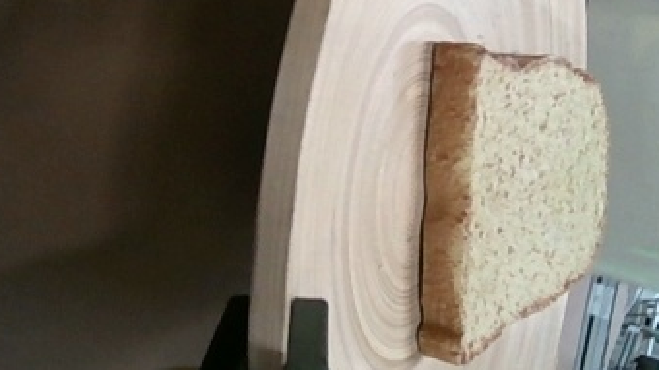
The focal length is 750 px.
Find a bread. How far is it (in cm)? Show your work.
Location: (518, 123)
Edge pixels: (507, 327), (522, 56)
Size in the image = √((522 - 507)² + (327 - 56)²) = 271 px
Physical size ≈ 10.0 cm
Depth = focal length · physical size / size in the image = 750 · 10.0 / 271 = 27.7 cm
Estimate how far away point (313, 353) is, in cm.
13.7
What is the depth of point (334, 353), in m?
0.201
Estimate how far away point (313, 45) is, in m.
0.138
